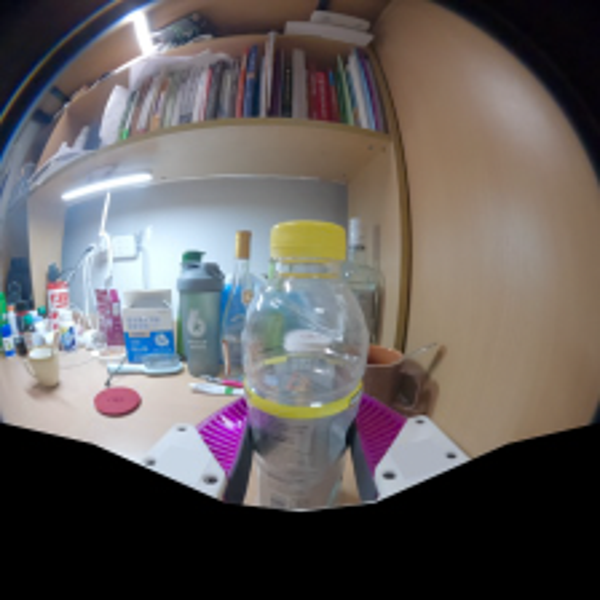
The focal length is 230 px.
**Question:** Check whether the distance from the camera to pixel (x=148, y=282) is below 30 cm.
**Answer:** no

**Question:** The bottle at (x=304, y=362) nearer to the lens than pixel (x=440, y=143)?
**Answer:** yes

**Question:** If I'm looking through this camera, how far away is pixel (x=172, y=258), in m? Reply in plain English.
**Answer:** The z-distance from the camera to pixel (x=172, y=258) is 0.668 m.

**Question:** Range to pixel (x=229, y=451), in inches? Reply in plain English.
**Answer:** The depth of pixel (x=229, y=451) is 3.1 in.

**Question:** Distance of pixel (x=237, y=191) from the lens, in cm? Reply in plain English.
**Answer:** The camera sees pixel (x=237, y=191) at a depth of 67.8 cm.

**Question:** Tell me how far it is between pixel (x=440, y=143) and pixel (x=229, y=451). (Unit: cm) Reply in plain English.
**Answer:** The Euclidean distance from pixel (x=440, y=143) to pixel (x=229, y=451) measures 41.9 cm.

